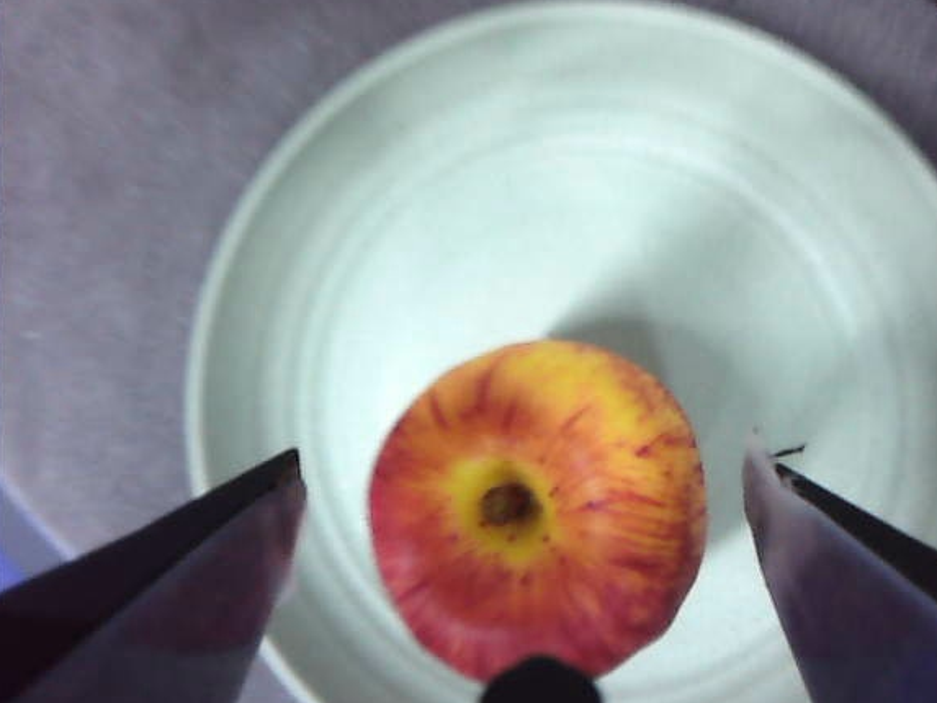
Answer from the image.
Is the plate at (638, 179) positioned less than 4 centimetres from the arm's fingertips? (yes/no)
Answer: No.
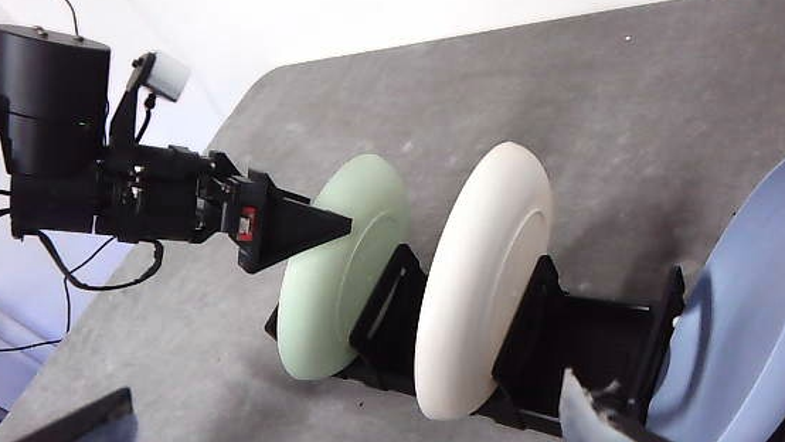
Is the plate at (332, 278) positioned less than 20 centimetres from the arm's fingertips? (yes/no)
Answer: No.
